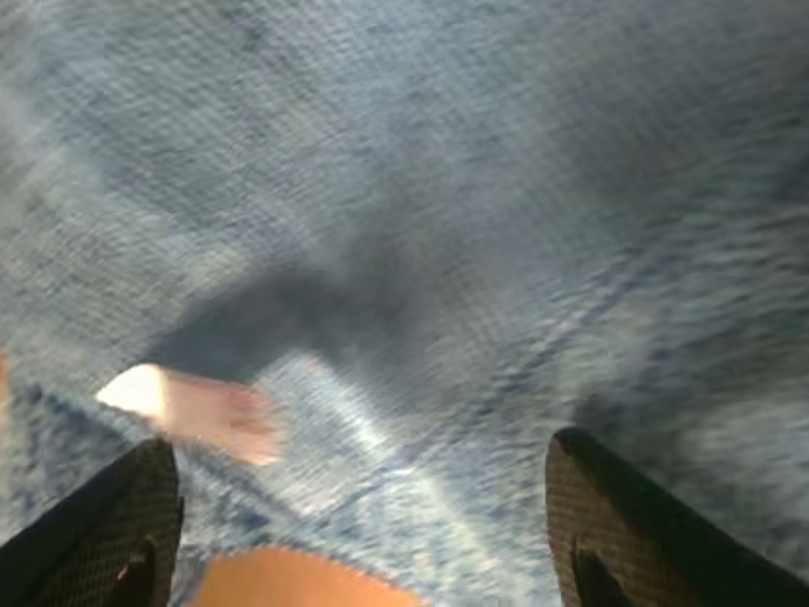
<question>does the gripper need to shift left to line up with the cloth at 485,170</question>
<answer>no</answer>
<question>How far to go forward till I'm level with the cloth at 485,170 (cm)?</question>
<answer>2.0</answer>
